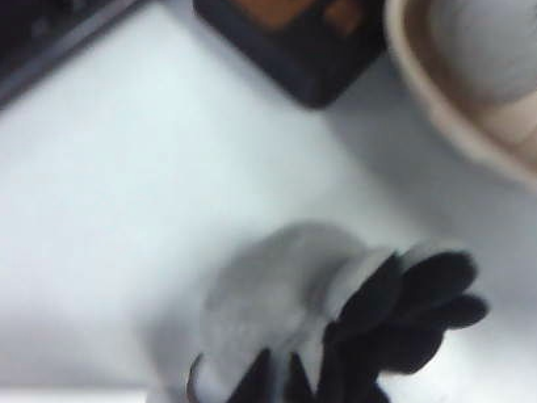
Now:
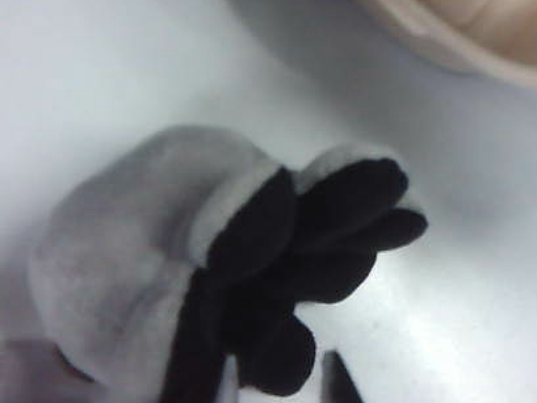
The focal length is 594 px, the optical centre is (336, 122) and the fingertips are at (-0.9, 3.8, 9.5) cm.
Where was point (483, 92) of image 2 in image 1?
[534, 204]
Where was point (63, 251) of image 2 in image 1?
[230, 305]
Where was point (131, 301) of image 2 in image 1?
[282, 343]
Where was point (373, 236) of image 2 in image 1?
[446, 316]
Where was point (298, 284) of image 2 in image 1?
[384, 351]
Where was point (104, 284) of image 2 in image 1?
[262, 330]
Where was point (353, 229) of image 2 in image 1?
[434, 306]
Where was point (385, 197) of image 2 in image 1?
[459, 283]
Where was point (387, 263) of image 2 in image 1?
[452, 343]
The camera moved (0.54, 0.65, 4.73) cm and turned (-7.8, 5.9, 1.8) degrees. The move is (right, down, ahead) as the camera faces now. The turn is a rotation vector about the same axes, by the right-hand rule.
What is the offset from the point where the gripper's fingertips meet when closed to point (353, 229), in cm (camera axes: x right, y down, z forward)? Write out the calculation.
In image 1: (434, 306)
Lens distortion: small, but the point shifts too little to triangulate reliably
Depth by eye ~ 12.3 cm
Right of the camera = (x - centre x) * depth / focal length = (353 - 336) * 12.3 / 594 = 0.4 cm
Down from the camera = (y - centre y) * depth / focal length = (229 - 122) * 12.3 / 594 = 2.2 cm
Offset = (right, down, depth) - fingertips = (0.4, 2.2, 12.3) - (-0.9, 3.8, 9.5) = (1.3, -1.6, 2.8) cm
Between the fingers? no
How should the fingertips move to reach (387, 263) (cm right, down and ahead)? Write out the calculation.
In image 1: (452, 343)
Lens distortion: small, but the point shifts too little to triangulate reliably
Depth by eye ~ 17.9 cm
Right of the camera = (x - centre x) * depth / focal length = (387 - 336) * 17.9 / 594 = 1.5 cm
Down from the camera = (y - centre y) * depth / focal length = (263 - 122) * 17.9 / 594 = 4.2 cm
Offset = (right, down, depth) - fingertips = (1.5, 4.2, 17.9) - (-0.9, 3.8, 9.5) = (2.4, 0.4, 8.4) cm
Between the fingers? no
